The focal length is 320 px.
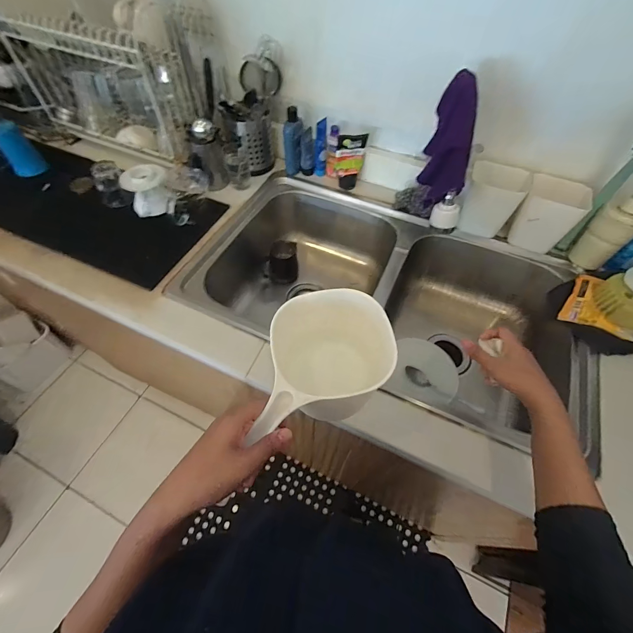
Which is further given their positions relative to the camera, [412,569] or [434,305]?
[434,305]

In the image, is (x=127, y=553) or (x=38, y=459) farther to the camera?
(x=38, y=459)

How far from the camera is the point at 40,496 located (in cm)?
120.3

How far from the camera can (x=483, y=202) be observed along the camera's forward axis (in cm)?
69.0

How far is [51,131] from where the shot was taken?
3.054 feet

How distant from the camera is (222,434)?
11.79 inches

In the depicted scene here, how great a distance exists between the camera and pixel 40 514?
1.18 metres

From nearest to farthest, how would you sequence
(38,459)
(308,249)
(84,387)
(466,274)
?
(466,274)
(308,249)
(38,459)
(84,387)

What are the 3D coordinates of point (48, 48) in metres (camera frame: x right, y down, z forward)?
(-0.657, -0.659, 0.787)

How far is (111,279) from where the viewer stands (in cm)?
67.9

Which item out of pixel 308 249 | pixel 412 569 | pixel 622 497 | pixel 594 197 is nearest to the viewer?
pixel 412 569

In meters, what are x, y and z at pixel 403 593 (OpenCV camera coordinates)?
(0.117, 0.372, 0.431)

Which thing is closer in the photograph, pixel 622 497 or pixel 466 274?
pixel 622 497

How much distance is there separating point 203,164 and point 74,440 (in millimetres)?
1268

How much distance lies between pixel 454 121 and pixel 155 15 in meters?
0.59

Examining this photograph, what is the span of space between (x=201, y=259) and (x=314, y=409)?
445 mm

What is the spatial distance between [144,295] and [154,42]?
49.4 cm

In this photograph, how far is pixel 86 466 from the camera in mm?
1285

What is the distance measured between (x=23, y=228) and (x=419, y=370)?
3.462 feet

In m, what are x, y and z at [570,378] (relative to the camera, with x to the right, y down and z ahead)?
(0.456, 0.111, 0.575)

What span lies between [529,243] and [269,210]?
622 millimetres

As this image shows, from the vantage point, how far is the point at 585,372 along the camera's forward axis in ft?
1.86

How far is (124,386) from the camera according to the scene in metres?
1.44
